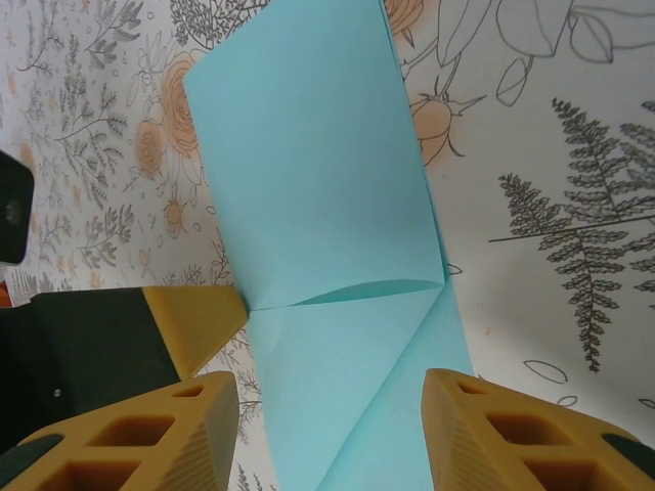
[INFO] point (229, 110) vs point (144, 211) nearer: point (229, 110)
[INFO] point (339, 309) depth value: 14.0 centimeters
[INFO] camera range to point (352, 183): 12.7 centimeters
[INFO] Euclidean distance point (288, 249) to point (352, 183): 4.0 centimeters
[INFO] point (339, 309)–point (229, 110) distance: 8.9 centimeters
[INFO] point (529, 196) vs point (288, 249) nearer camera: point (529, 196)
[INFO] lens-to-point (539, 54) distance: 8.7 centimeters
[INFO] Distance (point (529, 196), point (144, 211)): 19.6 centimeters
